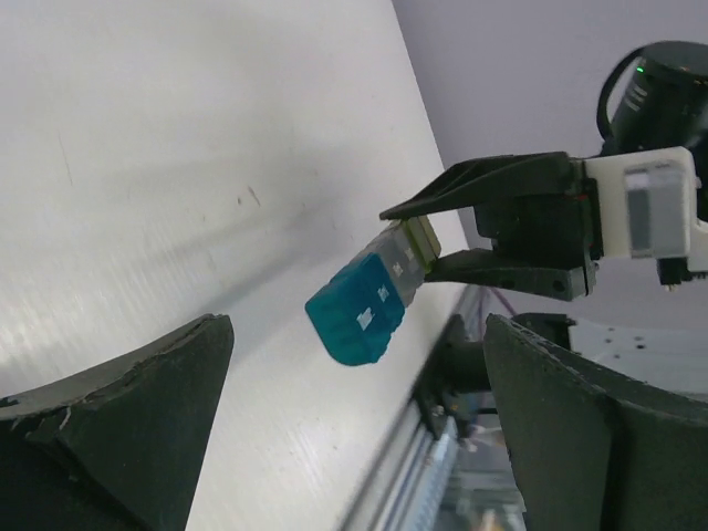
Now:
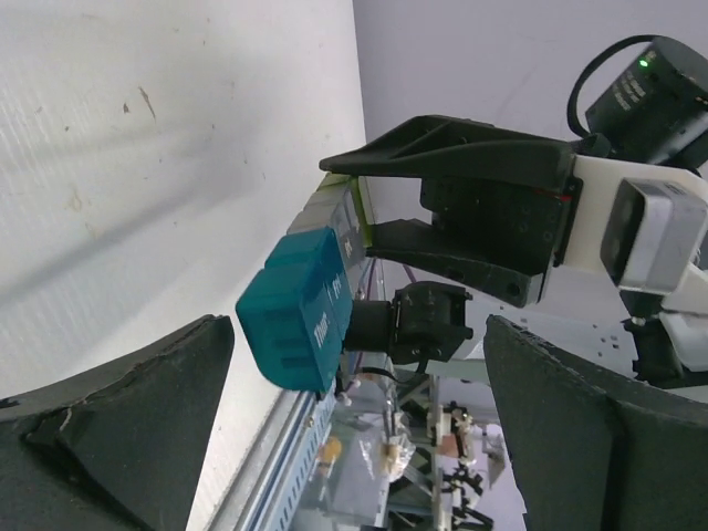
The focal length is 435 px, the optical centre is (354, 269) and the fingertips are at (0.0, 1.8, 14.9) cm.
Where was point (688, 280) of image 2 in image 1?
[694, 237]
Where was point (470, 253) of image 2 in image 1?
[516, 262]
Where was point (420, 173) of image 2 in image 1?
[459, 204]
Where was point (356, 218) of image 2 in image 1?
[409, 249]
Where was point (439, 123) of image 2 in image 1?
[472, 164]
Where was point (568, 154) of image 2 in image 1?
[567, 160]
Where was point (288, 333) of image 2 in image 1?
[337, 319]
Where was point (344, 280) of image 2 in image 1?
[392, 290]
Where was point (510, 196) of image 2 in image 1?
[539, 207]
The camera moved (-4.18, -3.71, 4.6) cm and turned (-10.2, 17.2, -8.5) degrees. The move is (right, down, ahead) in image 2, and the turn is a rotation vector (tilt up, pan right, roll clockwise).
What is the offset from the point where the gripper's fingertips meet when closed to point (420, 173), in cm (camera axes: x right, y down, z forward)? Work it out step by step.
Match in image 1: (459, 204)
Lens distortion: small
With the camera's turn undone = (459, 204) rotated by (10.2, -17.2, 8.5) degrees = (342, 132)
Shift in x = 342 - 420 = -78 px
Pixels from centre = 342 - 354 = -12 px
Depth = (focal length × move right - pixels from centre × move ahead) / shift = (435 × (-4.18) - (-12) × 4.6) / (-78) = (-1818.3 - (-55.2)) / (-78) = -1763.1 / (-78) = 22.6 cm
Right of the camera = (x - centre x) × depth / focal length = (420 - 354) × 22.6 / 435 = 3.4 cm
Down from the camera = (y - centre y) × depth / focal length = (173 - 269) × 22.6 / 435 = -5.0 cm
Offset = (right, down, depth) - fingertips = (3.4, -5.0, 22.6) - (0.0, 1.8, 14.9) = (3.4, -6.8, 7.7) cm
Between the fingers? no
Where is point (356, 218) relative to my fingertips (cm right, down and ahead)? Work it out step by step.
Match in image 1: (409, 249)
Lens distortion: small
With the camera's turn undone = (409, 249) rotated by (10.2, -17.2, 8.5) degrees = (286, 168)
Shift in x = 286 - 356 = -70 px
Pixels from centre = 286 - 354 = -68 px
Depth = (focal length × move right - pixels from centre × move ahead) / shift = (435 × (-4.18) - (-68) × 4.6) / (-70) = (-1818.3 - (-312.8)) / (-70) = -1505.5 / (-70) = 21.5 cm
Right of the camera = (x - centre x) × depth / focal length = (356 - 354) × 21.5 / 435 = 0.1 cm
Down from the camera = (y - centre y) × depth / focal length = (218 - 269) × 21.5 / 435 = -2.5 cm
Offset = (right, down, depth) - fingertips = (0.1, -2.5, 21.5) - (0.0, 1.8, 14.9) = (0.1, -4.3, 6.6) cm
Between the fingers? no
